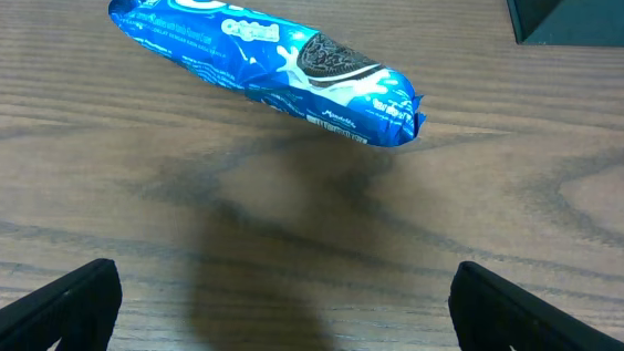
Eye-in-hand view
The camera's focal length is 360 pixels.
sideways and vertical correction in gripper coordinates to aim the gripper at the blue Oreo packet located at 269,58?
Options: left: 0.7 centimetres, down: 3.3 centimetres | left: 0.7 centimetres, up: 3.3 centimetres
left: 0.7 centimetres, up: 3.3 centimetres
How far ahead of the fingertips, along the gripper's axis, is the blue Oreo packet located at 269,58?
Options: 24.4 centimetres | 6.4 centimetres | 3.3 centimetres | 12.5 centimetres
12.5 centimetres
